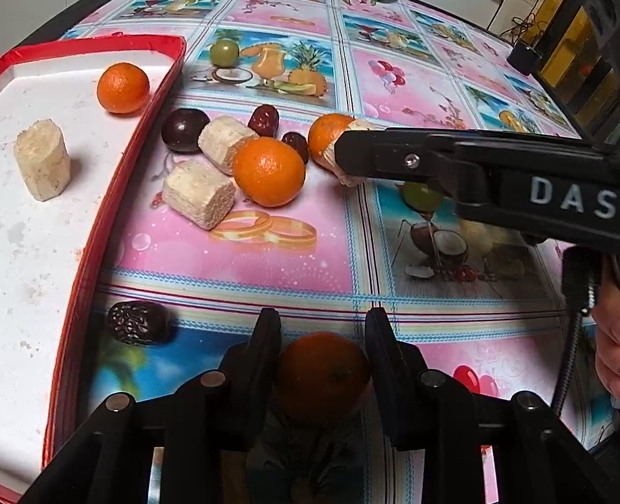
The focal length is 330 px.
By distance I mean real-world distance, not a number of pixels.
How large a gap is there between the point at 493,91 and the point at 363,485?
1.480 ft

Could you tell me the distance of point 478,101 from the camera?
313mm

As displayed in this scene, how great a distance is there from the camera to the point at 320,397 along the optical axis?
98mm

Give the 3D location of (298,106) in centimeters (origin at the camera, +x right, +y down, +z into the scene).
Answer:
(-0.9, -10.8, 22.5)

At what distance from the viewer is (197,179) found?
139 mm

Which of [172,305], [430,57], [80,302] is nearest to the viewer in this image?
[80,302]

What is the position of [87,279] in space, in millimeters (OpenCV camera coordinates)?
(-87, 12, 106)

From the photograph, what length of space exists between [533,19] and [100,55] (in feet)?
5.82

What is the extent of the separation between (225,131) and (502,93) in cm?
40.0

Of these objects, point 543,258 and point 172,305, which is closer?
point 172,305

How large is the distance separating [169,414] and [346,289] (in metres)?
0.10

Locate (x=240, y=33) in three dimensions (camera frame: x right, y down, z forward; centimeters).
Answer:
(-7.5, -22.4, 27.6)

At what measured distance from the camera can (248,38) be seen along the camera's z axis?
272 mm

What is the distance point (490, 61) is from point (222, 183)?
55.6 cm

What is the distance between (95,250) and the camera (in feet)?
0.37

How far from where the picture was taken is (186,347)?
0.410ft

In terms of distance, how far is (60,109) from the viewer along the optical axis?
0.17 metres

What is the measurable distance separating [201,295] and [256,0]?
1.368 ft

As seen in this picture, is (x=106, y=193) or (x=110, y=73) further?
(x=110, y=73)

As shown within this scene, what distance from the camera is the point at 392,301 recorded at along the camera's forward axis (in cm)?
15.8

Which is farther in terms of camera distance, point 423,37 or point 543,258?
point 423,37

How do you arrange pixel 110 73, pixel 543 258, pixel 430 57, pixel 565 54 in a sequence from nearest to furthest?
pixel 110 73 → pixel 543 258 → pixel 430 57 → pixel 565 54

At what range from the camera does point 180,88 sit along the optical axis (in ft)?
0.69
